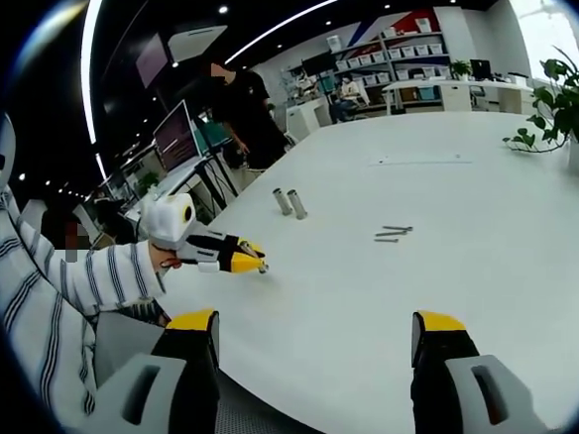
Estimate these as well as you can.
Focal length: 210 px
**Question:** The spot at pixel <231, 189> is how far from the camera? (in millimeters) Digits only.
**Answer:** 2126

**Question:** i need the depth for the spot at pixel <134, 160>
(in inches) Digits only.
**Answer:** 164.2

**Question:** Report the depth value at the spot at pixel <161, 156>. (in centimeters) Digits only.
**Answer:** 84.9

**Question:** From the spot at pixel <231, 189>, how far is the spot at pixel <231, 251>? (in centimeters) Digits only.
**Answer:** 192.2

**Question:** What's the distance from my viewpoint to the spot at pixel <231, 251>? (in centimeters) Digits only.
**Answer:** 30.5

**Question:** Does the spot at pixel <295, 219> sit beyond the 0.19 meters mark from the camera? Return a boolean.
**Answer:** True

